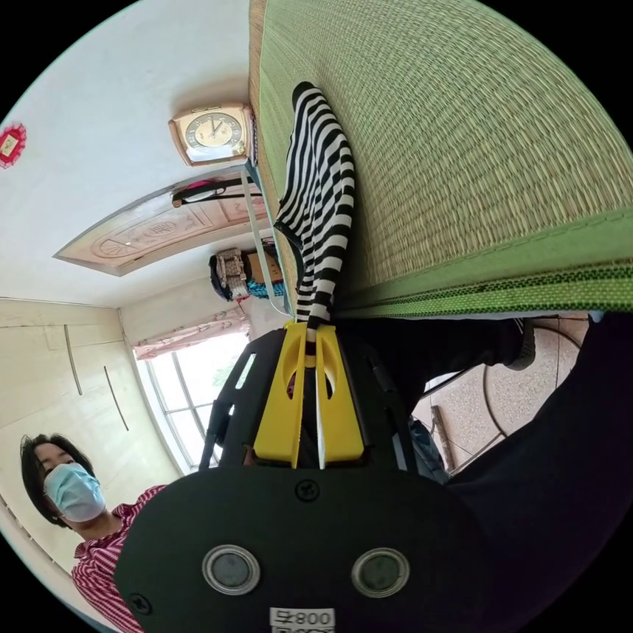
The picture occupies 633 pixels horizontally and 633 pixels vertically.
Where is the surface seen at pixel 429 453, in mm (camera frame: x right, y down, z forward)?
(197, 228, 274)

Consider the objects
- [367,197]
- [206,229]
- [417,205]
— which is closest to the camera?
[417,205]

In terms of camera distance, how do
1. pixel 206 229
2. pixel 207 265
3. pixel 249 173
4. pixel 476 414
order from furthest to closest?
pixel 207 265
pixel 206 229
pixel 249 173
pixel 476 414

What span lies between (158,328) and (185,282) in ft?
3.548

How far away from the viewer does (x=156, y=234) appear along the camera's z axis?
184.3 centimetres

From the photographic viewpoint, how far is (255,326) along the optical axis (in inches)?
148.34

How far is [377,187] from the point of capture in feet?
0.627

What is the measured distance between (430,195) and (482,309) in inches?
3.57

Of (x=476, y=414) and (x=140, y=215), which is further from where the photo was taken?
(x=140, y=215)

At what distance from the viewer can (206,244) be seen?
96.86 inches

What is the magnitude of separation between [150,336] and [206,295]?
4.781 feet

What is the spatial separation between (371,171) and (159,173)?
174.1 centimetres

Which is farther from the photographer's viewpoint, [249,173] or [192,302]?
[192,302]

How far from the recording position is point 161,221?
1.644m

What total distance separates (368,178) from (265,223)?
2686mm

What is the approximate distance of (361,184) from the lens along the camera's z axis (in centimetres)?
21.8

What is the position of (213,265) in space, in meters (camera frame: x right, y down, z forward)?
(-1.462, -0.739, 2.697)

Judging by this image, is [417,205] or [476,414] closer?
[417,205]

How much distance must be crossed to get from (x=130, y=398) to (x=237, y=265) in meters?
3.376

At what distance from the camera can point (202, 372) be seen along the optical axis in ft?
12.277

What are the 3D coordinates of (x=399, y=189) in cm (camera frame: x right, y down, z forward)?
(7.6, -11.5, 16.1)

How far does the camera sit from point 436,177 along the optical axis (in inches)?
4.63

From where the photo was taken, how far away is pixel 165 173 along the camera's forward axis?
3.528 ft
